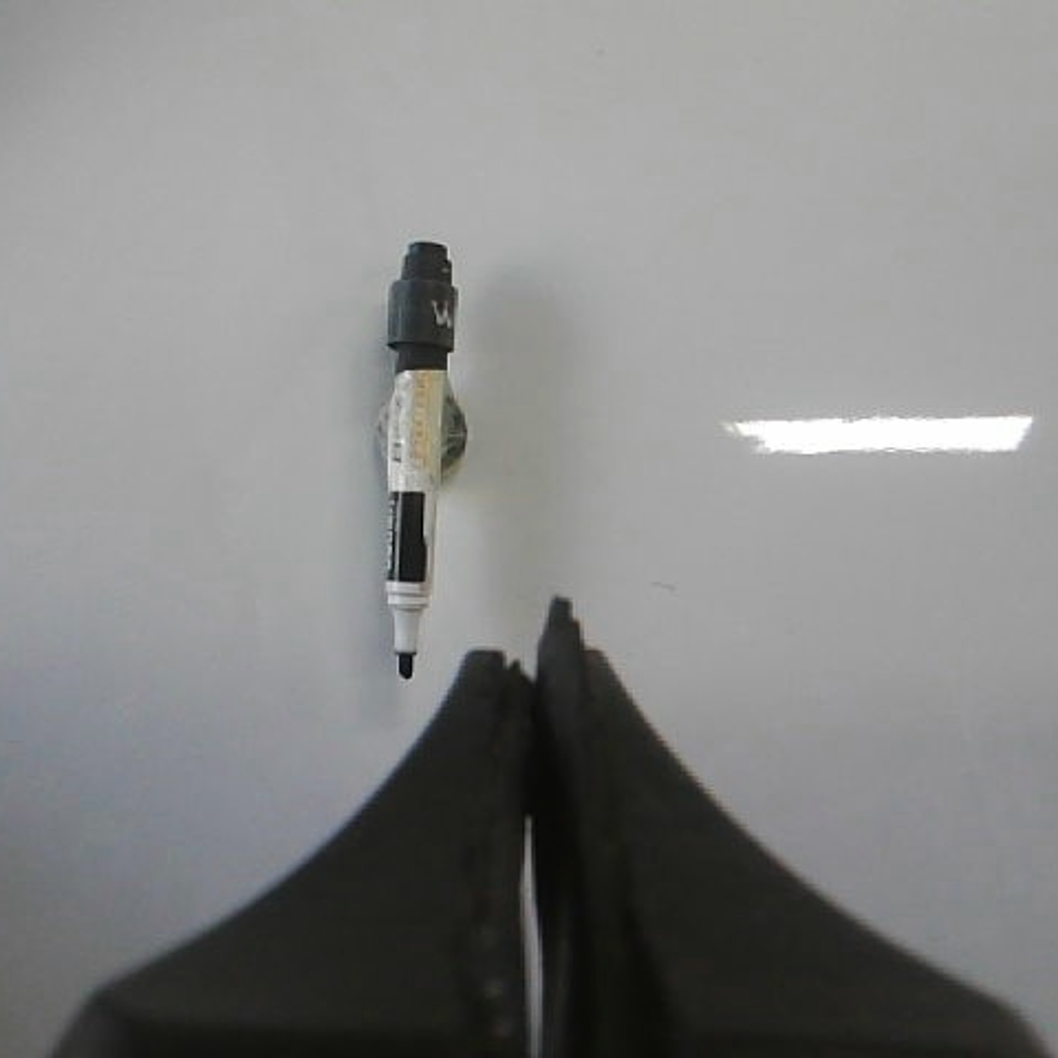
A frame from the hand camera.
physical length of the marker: 12.2 cm
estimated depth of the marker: 34.0 cm
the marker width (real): 1.7 cm
